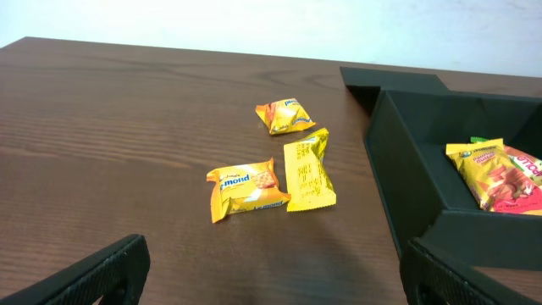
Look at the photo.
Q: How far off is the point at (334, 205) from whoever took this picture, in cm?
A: Looks like 29.8cm.
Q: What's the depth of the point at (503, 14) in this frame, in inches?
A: 21.1in, roughly.
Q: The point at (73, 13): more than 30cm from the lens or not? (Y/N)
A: Y
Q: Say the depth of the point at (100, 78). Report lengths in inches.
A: Around 18.8in.
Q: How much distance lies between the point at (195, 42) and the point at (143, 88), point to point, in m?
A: The distance is about 0.194m.
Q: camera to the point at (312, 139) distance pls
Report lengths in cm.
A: Maybe 31.8cm.
